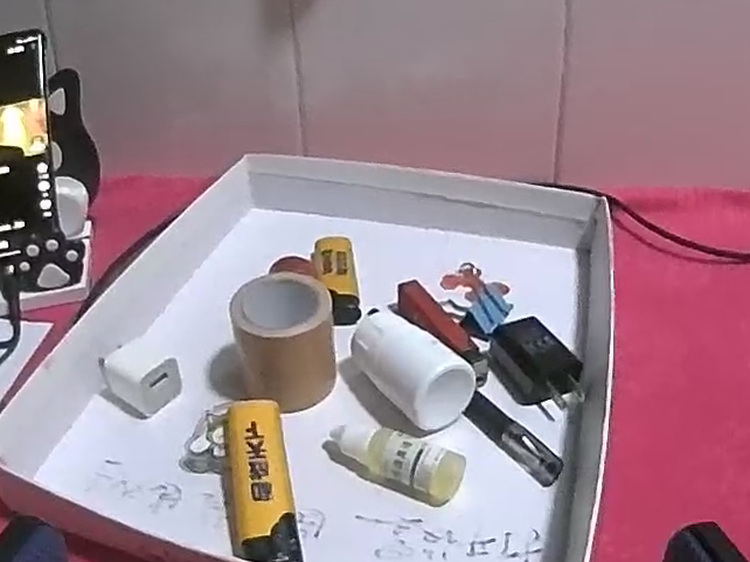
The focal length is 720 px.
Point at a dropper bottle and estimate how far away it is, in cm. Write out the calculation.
Pixel: (397, 464)
Edges: (331, 432), (460, 486)
Apparent size = sqrt((460 - 331)**2 + (486 - 432)**2) = 140 px
True size ~ 6.1 cm
Depth = focal length * true size / apparent size = 720 * 6.1 / 140 = 31.4 cm
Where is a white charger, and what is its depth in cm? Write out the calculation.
Pixel: (140, 379)
Edges: (116, 349), (169, 402)
Apparent size = sqrt((169 - 116)**2 + (402 - 349)**2) = 75 px
True size ~ 3.7 cm
Depth = focal length * true size / apparent size = 720 * 3.7 / 75 = 35.5 cm
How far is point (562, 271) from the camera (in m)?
0.438
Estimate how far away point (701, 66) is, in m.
0.465
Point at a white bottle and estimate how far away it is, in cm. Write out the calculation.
Pixel: (412, 370)
Edges: (364, 320), (462, 418)
Apparent size = sqrt((462 - 364)**2 + (418 - 320)**2) = 139 px
True size ~ 6.6 cm
Depth = focal length * true size / apparent size = 720 * 6.6 / 139 = 34.2 cm
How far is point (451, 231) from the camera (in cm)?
47.7
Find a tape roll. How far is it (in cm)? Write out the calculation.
Pixel: (284, 347)
Edges: (276, 273), (291, 411)
Apparent size = sqrt((291 - 276)**2 + (411 - 273)**2) = 139 px
True size ~ 6.8 cm
Depth = focal length * true size / apparent size = 720 * 6.8 / 139 = 35.2 cm
